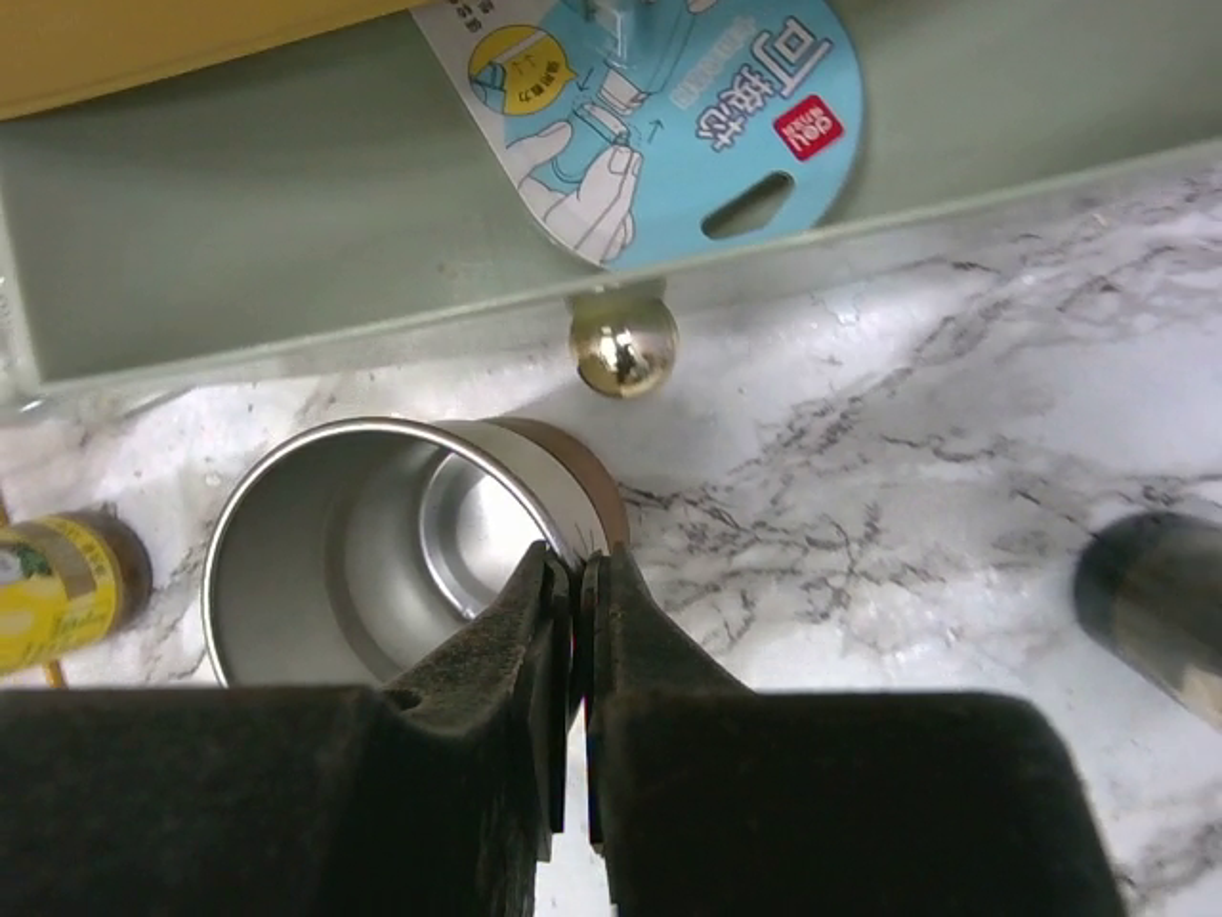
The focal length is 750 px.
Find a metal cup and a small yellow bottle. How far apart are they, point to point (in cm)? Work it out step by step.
Metal cup: at (379, 530), depth ≈ 19.1 cm
Small yellow bottle: at (73, 568), depth ≈ 22.0 cm
Offset across the image ≈ 10.2 cm
Depth offset = 22.0 - 19.1 = 2.9 cm
Straight-line distance = sqrt(offset across the image^2 + depth offset^2) = sqrt(10.2^2 + 2.9^2) = 10.6 cm
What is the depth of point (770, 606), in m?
0.218
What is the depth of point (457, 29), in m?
0.171
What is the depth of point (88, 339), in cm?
14.5
